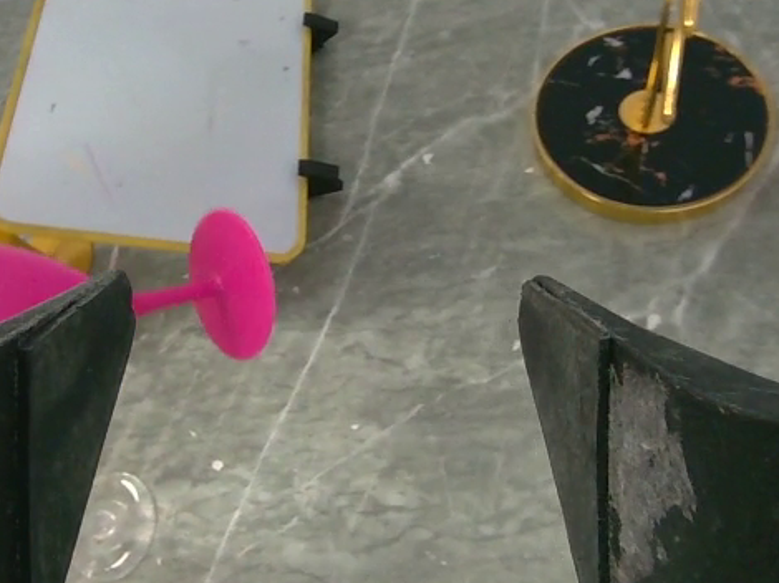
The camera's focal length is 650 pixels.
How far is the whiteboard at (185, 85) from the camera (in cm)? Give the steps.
Physical span: about 21.0 cm
Opposite edges: (20, 65), (308, 100)
Span in pixels = sqrt((308 - 20)^2 + (100 - 65)^2) = 290 px
Depth = focal length * physical span / span in pixels = 650 * 21.0 / 290 = 47.1 cm
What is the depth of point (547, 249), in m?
0.446
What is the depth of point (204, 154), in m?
0.471
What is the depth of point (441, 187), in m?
0.487
